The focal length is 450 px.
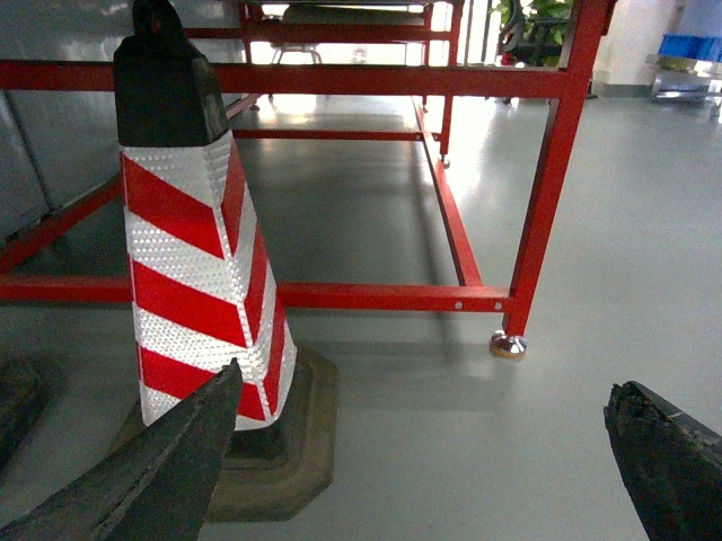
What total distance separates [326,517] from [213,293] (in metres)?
0.364

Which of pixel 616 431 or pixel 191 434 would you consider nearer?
pixel 191 434

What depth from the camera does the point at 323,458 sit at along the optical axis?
27.93 inches

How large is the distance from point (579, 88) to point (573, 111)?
0.033 m

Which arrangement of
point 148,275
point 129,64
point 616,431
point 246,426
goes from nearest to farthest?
point 616,431 < point 129,64 < point 148,275 < point 246,426

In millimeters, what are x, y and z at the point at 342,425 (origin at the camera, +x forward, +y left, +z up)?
(798, 47, -256)

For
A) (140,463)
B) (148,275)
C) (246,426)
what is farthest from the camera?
(246,426)

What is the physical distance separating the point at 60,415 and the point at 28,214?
759 mm

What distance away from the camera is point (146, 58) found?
0.468 m

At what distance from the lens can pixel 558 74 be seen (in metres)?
0.672

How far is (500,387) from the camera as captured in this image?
88.5cm

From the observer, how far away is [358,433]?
0.785 meters

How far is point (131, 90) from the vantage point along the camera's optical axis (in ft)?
1.558

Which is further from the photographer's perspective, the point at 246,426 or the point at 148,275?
the point at 246,426

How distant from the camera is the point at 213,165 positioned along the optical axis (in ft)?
1.705

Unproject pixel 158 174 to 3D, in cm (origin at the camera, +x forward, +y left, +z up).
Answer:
(50.6, 23.5, 11.9)

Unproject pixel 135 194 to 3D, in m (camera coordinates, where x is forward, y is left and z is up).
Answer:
(0.513, 0.265, 0.098)

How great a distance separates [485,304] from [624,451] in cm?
82.1

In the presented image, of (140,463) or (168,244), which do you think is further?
(168,244)

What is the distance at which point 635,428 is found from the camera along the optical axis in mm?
91

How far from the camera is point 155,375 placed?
0.619m

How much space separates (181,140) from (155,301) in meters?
0.206
